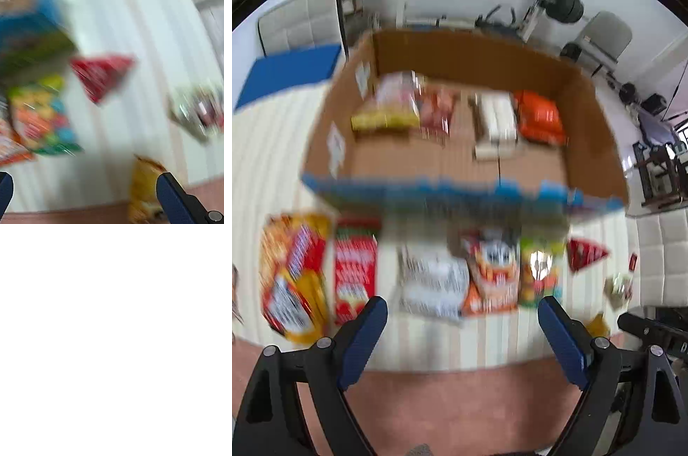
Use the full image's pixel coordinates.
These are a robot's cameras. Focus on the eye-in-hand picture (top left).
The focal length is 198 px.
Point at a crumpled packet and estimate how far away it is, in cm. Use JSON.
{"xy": [198, 108], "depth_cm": 18.4}
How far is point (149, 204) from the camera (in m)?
0.19
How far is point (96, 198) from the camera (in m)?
0.23
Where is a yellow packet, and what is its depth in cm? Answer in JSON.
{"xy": [145, 188], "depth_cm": 19.7}
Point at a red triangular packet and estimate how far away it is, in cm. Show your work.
Location: (101, 75)
Endpoints: (81, 83), (129, 56)
Span in pixels = sqrt((129 - 81)**2 + (83 - 56)**2) = 55 px
True span ~ 6.2 cm
Depth = focal length * true span / span in pixels = 198 * 6.2 / 55 = 22.3 cm
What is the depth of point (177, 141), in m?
0.20
